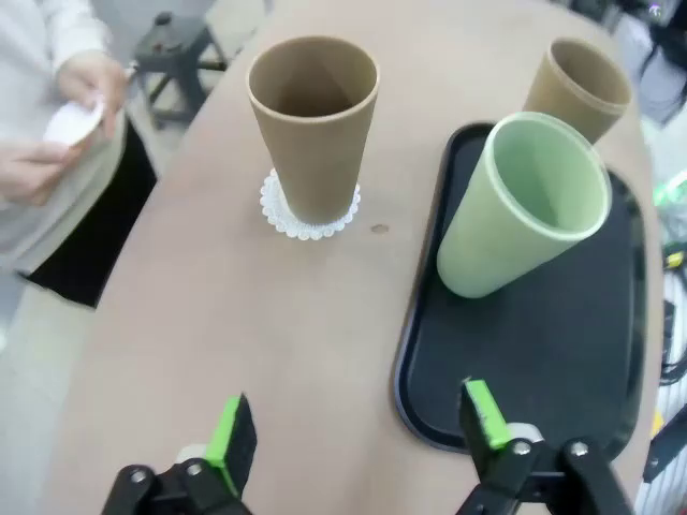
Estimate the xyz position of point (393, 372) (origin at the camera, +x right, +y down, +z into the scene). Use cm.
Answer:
(4.4, 9.4, 31.4)

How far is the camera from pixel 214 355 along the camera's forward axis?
314mm

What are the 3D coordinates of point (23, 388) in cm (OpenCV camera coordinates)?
(-122.8, 49.9, 108.6)

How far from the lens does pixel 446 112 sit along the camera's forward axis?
42.1cm

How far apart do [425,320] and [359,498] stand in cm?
16.2

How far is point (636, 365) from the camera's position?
312mm

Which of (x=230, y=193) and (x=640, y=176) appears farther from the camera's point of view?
(x=640, y=176)

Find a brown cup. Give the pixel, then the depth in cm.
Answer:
(313, 130), 21.7 cm

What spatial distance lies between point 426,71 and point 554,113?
227 mm

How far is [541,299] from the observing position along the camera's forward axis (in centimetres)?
33.9

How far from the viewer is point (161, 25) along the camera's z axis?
1.04 m

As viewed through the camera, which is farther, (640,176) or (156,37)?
(156,37)

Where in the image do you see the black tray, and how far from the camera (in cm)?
(559, 355), 32.0 cm

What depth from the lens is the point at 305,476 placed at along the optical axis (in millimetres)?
281

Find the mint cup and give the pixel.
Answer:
[520,203]

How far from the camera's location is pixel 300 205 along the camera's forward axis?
325 mm

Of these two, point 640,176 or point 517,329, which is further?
point 640,176

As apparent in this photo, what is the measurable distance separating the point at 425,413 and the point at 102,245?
0.48 metres

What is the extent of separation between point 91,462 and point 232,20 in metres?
2.29

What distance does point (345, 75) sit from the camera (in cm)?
26.1
